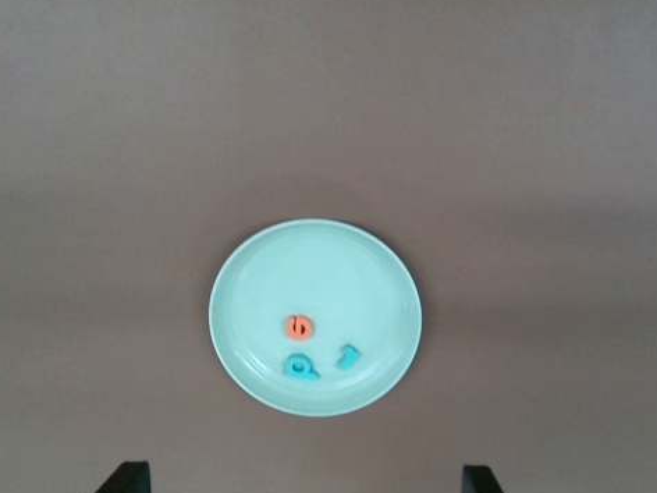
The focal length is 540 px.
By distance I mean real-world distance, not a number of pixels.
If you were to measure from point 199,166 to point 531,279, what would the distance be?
1.067 ft

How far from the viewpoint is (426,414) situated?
0.55m

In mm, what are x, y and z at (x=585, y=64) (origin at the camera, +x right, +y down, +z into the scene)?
(217, -154, 456)

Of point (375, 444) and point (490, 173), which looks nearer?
point (490, 173)

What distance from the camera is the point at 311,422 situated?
55.5 centimetres

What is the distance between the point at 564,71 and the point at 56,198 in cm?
46.6

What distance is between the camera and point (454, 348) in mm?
526

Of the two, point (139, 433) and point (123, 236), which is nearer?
point (123, 236)

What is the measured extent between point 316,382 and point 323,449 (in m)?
0.09

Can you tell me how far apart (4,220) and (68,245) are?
0.06m

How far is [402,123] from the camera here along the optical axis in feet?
1.56

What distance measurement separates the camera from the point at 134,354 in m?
0.55

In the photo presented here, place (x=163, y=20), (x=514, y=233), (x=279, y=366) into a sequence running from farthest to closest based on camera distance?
(x=279, y=366) > (x=514, y=233) > (x=163, y=20)

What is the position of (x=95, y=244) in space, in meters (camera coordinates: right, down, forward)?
(-0.220, -0.001, 0.517)

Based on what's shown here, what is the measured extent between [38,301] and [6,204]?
9.7 centimetres

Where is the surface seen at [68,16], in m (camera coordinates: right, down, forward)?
(-0.217, -0.192, 0.468)

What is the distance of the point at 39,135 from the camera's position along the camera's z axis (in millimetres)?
494

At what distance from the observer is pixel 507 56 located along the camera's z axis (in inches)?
18.03

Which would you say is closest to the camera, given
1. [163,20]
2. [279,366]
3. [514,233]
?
[163,20]

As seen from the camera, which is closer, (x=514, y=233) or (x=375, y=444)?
(x=514, y=233)

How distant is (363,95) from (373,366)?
0.26 metres

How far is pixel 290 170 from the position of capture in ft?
1.61

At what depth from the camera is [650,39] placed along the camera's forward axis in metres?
0.45
